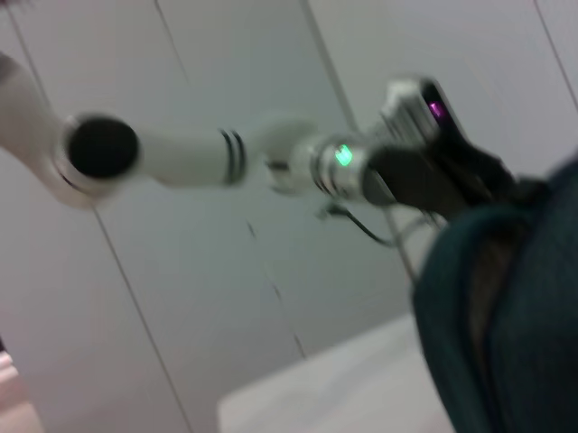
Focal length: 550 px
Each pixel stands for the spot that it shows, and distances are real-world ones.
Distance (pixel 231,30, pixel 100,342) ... 0.82 m.
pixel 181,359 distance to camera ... 1.35 m.
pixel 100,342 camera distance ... 1.37 m.
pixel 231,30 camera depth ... 1.25 m.
